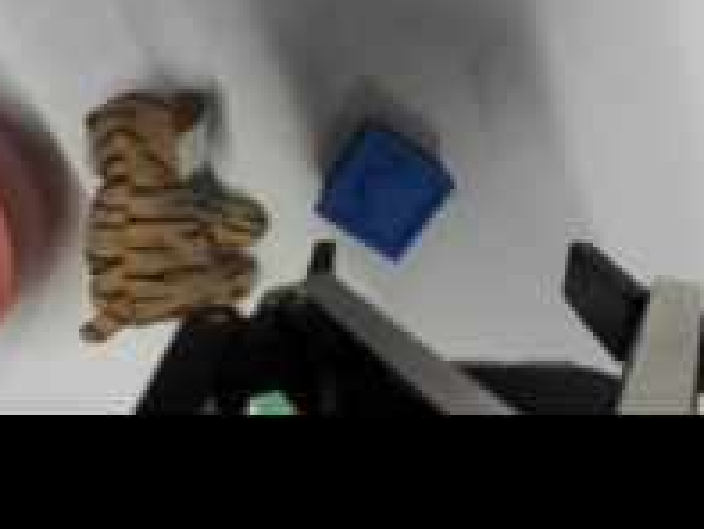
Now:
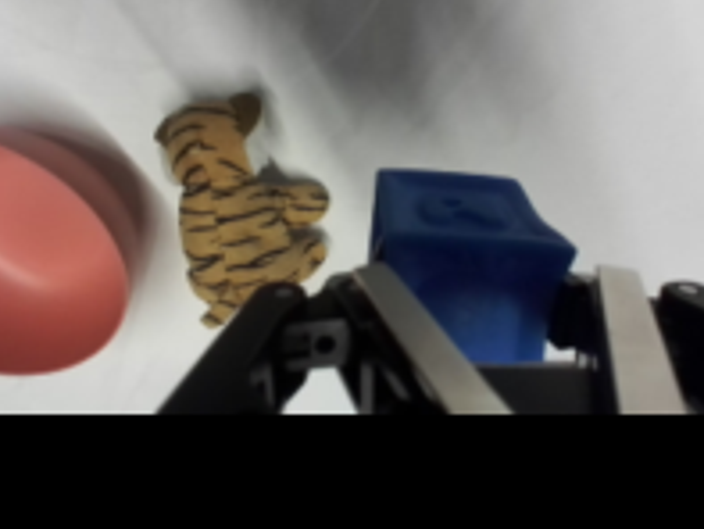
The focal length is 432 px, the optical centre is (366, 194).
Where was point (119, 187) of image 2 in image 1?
[40, 173]
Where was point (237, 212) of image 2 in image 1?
[153, 215]
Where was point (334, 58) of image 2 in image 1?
[296, 77]
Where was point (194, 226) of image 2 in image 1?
[100, 223]
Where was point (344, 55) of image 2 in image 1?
[308, 75]
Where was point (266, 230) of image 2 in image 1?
[183, 242]
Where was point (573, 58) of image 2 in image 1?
[540, 121]
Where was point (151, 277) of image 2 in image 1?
[55, 280]
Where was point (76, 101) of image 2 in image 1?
[13, 72]
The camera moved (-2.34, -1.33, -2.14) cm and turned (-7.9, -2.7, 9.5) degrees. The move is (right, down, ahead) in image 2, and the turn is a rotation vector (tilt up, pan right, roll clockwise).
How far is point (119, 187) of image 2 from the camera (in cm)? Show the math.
In image 1: (40, 173)
Lens distortion: small
Without the rotation = (40, 173) rotated by (7.9, 2.7, -9.5) degrees = (65, 166)
Shift in x = 65 - 119 = -54 px
Pixels from centre = 65 - 366 = -301 px
Depth = (focal length * move right - pixels from centre * move ahead) / shift = (432 * (-2.34) - (-301) * (-2.14)) / (-54) = (-1010.88 - 644.14) / (-54) = -1655.02 / (-54) = 30.6 cm
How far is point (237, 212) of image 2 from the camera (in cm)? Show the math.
In image 1: (153, 215)
Lens distortion: small
Without the rotation = (153, 215) rotated by (7.9, 2.7, -9.5) degrees = (180, 188)
Shift in x = 180 - 237 = -57 px
Pixels from centre = 180 - 366 = -186 px
Depth = (focal length * move right - pixels from centre * move ahead) / shift = (432 * (-2.34) - (-186) * (-2.14)) / (-57) = (-1010.88 - 398.04) / (-57) = -1408.92 / (-57) = 24.7 cm
